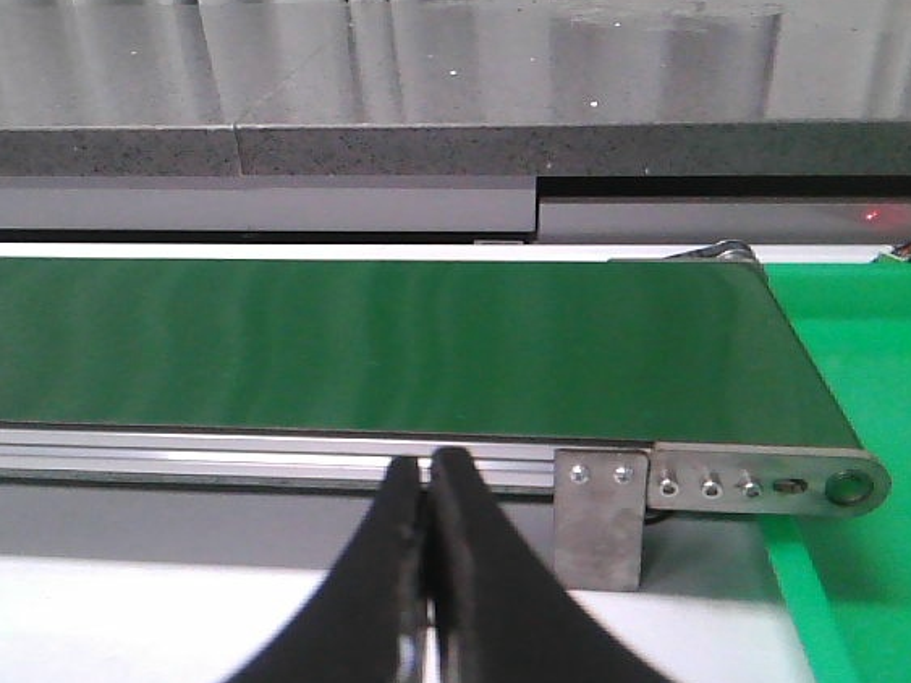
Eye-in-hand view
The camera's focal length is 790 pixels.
Which word, right or left, makes 'the metal bracket is not to the ___ of the gripper' false from the camera's view?
[A] right [B] left
-> A
If the photo were rotated a quarter turn counterclockwise, would the metal bracket end up nearer the top or bottom?
[A] bottom [B] top
-> B
